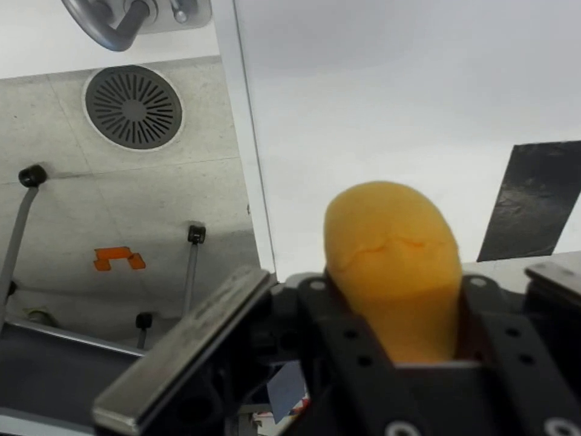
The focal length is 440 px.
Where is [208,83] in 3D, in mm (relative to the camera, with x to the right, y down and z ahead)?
(-192, -317, 1046)

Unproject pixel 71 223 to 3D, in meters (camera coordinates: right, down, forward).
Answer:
(-0.630, 0.017, 1.289)

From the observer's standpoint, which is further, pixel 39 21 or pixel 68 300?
pixel 68 300

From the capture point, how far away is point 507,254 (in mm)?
283

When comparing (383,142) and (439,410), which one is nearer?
(439,410)

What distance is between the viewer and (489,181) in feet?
0.801

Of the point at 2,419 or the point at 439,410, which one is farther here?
the point at 2,419

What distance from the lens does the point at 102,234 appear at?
1319mm

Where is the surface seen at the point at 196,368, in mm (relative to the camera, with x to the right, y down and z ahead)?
(-20, 31, 93)

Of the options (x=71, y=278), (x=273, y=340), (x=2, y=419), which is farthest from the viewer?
(x=71, y=278)

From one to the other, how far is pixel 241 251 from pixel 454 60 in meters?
1.208

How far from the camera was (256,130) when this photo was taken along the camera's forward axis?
219 millimetres

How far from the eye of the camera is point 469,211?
257mm

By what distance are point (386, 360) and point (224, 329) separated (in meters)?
0.038

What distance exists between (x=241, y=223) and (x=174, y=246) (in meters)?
0.227

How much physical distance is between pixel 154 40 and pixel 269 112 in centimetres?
39.0

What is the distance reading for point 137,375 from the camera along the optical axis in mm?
91

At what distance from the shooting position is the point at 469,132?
0.735 ft

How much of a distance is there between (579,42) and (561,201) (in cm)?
9.5

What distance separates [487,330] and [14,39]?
2.063 feet

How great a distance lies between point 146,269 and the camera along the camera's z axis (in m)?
1.414

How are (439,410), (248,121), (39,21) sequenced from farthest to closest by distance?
1. (39,21)
2. (248,121)
3. (439,410)

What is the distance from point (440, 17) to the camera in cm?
18.7
